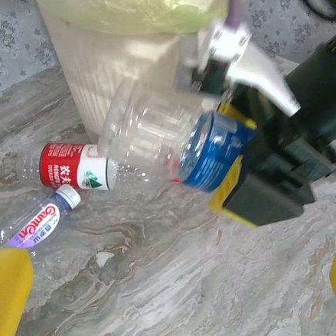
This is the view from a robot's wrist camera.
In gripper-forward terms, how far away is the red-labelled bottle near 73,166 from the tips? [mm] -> 275 millimetres
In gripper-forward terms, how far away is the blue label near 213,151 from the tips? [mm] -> 127 millimetres
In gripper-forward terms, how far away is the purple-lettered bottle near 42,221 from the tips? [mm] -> 209 millimetres
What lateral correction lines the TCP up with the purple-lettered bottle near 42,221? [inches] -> left by 6.3 inches
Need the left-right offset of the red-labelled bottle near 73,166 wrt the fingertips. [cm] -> left by 13.9 centimetres
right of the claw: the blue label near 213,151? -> yes
